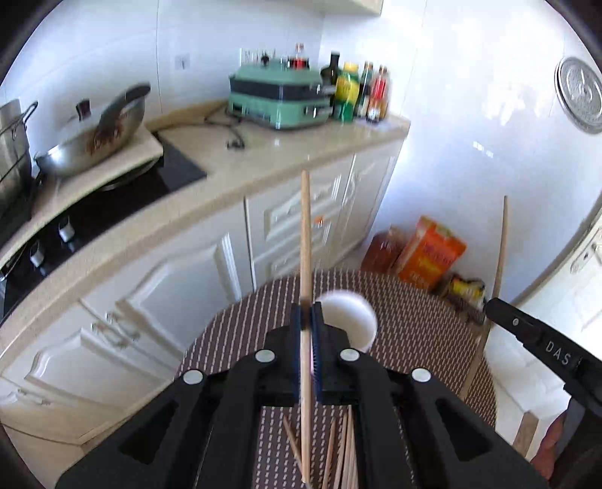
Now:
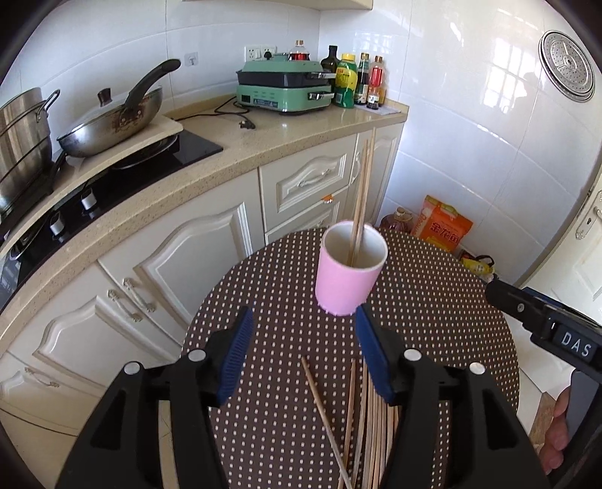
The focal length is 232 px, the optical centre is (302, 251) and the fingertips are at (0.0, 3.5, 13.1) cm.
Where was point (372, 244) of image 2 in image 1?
[365, 318]
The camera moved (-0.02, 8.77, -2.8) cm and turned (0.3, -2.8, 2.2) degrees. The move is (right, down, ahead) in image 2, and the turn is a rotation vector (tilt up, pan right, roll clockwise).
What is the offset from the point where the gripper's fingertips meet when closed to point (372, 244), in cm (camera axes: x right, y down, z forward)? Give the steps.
Match in image 1: (365, 318)
Lens distortion: small
With the camera's turn undone = (365, 318) rotated by (-0.3, 2.8, -2.2) degrees = (380, 318)
Shift in y = 318 - 244 = 74 px
Pixels from centre = 318 - 251 = 67 px
Depth = (focal length · move down - pixels from centre · move ahead) / shift = (232 · 8.77 - 67 · (-2.8)) / 74 = (2034.64 - (-187.6)) / 74 = 2222.24 / 74 = 30.0 cm
Right of the camera ≈ 9.3 cm
Down from the camera ≈ -1.0 cm
From the fingertips = (right, down, depth) - fingertips = (9.3, -1.0, 30.0) - (0.0, 3.5, 13.1) = (9.3, -4.5, 16.9) cm
If I closed now, would that point be between the fingertips? no
